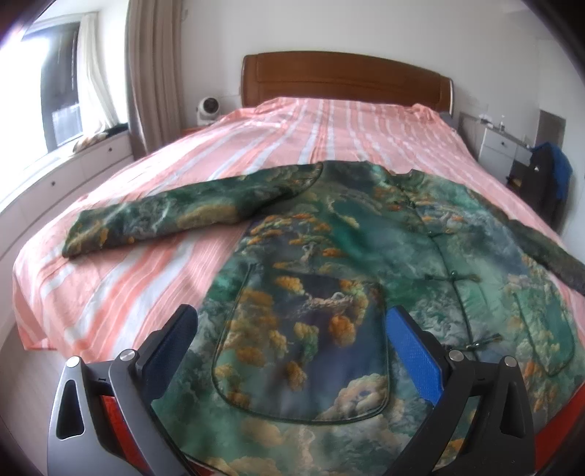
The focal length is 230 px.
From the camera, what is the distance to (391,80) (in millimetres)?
1437

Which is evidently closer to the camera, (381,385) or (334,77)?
(381,385)

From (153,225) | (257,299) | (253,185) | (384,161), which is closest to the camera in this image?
(257,299)

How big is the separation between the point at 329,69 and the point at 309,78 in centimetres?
20.9

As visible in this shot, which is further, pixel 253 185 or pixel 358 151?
pixel 358 151

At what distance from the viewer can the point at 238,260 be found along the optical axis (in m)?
0.246

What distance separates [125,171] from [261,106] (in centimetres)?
149.3

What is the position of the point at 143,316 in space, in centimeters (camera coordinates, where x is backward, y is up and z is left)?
(-20.2, -8.0, 16.4)

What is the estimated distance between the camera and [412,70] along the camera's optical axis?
4.381 ft

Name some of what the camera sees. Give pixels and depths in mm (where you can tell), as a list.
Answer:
- wooden headboard (344, 81): 1535 mm
- chair (548, 172)
- large green jacket (329, 264): 251 mm
- white nightstand (501, 147)

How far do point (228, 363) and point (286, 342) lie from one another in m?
0.050

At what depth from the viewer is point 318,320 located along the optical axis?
0.190 m

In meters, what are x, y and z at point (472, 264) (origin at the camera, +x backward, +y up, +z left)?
(-0.239, -0.029, -0.254)

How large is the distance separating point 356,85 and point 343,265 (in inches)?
77.19

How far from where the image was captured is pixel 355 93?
5.136ft

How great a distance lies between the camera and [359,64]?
4.691 feet

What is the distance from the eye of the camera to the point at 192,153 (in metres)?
0.710

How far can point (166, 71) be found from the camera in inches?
64.27
